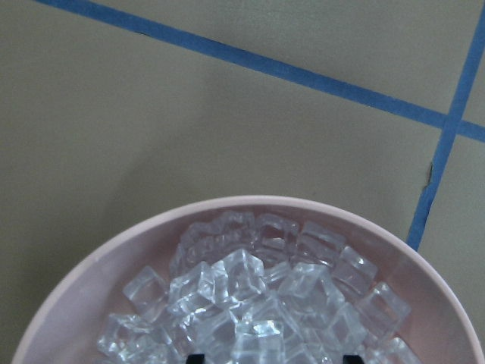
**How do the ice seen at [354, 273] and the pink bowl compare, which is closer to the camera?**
Closer: the pink bowl

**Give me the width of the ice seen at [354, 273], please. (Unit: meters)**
About 0.021 metres.

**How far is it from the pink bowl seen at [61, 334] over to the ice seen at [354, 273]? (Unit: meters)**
It comes to 0.144 metres.

